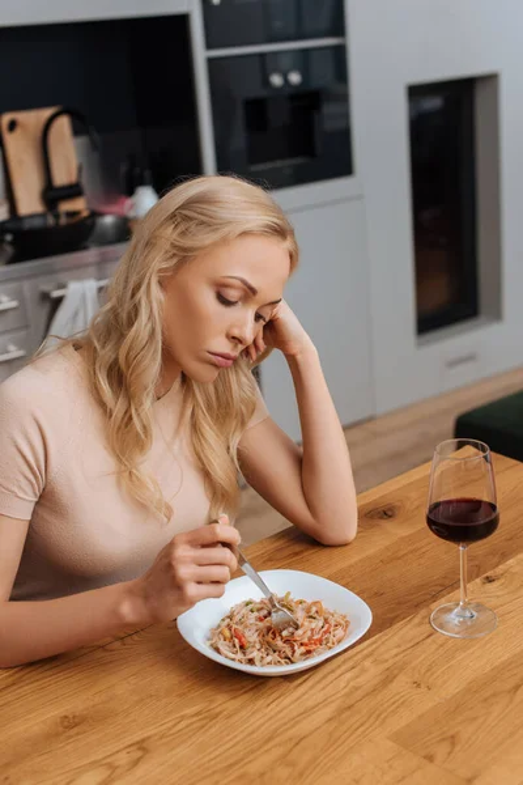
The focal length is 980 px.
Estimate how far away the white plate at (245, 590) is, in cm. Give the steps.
Edge pixels: (205, 656), (345, 587)
Real span ≈ 20.6 cm
Span in the image = √((345 − 205)² + (656 − 587)²) = 156 px
Distance = focal length × real span ÷ span in the image = 980 × 20.6 ÷ 156 = 129.4 cm
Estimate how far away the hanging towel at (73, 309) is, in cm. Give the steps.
Edge pixels: (79, 280), (50, 346)
Real span ≈ 22.7 cm
Span in the image = √((79 − 50)² + (346 − 280)²) = 72 px
Distance = focal length × real span ÷ span in the image = 980 × 22.7 ÷ 72 = 309.0 cm
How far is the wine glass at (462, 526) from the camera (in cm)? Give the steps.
Edge pixels: (462, 439), (462, 638)
Real span ≈ 24.5 cm
Span in the image = 638 − 439 = 199 px
Distance = focal length × real span ÷ span in the image = 980 × 24.5 ÷ 199 = 120.7 cm
